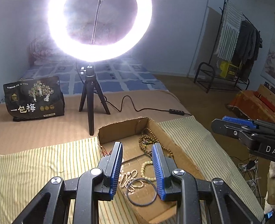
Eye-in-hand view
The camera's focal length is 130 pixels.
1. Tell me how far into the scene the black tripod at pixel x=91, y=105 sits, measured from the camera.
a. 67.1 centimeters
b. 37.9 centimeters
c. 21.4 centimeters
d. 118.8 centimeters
b
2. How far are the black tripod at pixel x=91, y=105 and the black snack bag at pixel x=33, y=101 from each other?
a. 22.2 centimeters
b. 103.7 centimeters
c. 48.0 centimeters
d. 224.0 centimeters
a
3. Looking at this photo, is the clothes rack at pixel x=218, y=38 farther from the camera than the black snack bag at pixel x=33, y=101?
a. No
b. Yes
b
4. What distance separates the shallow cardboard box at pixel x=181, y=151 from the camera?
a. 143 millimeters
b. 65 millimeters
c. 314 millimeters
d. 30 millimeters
c
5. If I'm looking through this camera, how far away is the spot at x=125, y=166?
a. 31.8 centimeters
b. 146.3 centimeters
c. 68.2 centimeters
a
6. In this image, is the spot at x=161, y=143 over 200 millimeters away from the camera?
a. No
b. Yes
b
